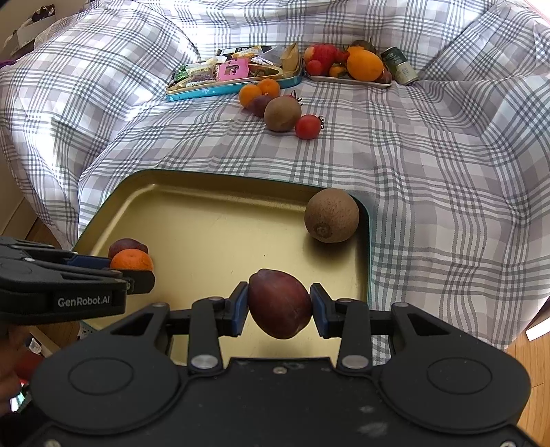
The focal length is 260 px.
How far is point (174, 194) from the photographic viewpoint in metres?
0.311

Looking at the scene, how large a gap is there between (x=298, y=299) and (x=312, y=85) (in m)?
0.463

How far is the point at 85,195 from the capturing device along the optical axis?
32.5 cm

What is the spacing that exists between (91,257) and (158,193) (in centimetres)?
16.5

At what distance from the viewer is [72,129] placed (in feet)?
1.164

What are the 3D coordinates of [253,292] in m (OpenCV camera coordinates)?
(-0.013, 0.032, 0.123)

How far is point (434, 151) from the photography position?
0.305m

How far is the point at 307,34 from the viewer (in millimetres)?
510

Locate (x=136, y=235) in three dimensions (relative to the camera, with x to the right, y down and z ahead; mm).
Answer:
(-176, 10, 276)

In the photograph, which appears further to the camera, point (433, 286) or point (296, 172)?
point (296, 172)

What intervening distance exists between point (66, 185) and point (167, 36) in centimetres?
46.4

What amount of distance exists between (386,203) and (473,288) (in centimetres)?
15.2

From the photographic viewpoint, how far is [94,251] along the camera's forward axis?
0.252 m

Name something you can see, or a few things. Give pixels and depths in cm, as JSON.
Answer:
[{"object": "can", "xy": [400, 65], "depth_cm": 45.0}, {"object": "brown kiwi", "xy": [331, 214], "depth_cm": 23.3}, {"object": "tray", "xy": [213, 220], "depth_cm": 28.5}]

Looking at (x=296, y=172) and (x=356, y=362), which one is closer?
(x=356, y=362)

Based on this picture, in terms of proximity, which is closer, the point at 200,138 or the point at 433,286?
the point at 433,286

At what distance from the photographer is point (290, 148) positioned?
1.071 ft

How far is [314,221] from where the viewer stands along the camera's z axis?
0.242m
